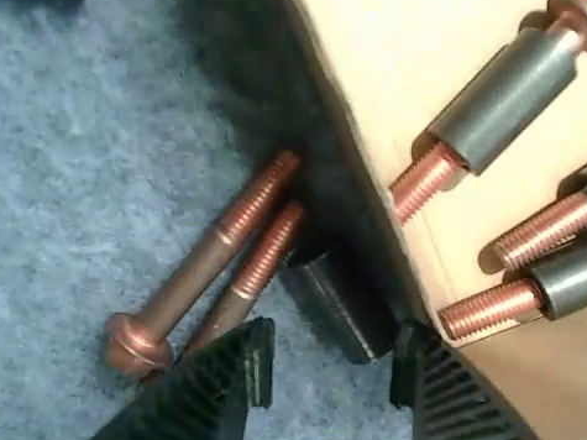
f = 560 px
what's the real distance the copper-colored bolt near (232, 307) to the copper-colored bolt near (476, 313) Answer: 6.9 cm
